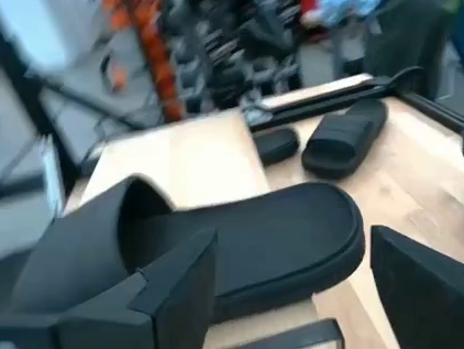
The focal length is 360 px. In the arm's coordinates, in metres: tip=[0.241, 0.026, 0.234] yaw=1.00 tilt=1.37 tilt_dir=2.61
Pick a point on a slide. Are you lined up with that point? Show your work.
Slide: pixel (274, 231)
Going straight down, the gripper lands: below the picture
Offset right in the picture ≈ -0.015 m
Offset up in the picture ≈ 0.090 m
Picture right, in the arm's axes = (cos(yaw), sin(yaw)) = (cos(1.00), sin(1.00)) = (0.540, 0.841)
Picture up, in the arm's axes = (-sin(yaw), cos(yaw)) = (-0.841, 0.540)
Move = offset right × picture right + offset up × picture up = -0.015 × (0.540, 0.841) + 0.090 × (-0.841, 0.540) = (-0.084, 0.036) m
New position = tip + move = (0.241, 0.026) + (-0.084, 0.036) = (0.157, 0.062) m
Length of the move = √((-0.084)² + 0.036²) = 0.091 m
Lined up (within 0.02 m)? 0.091 ≥ 0.02, so no
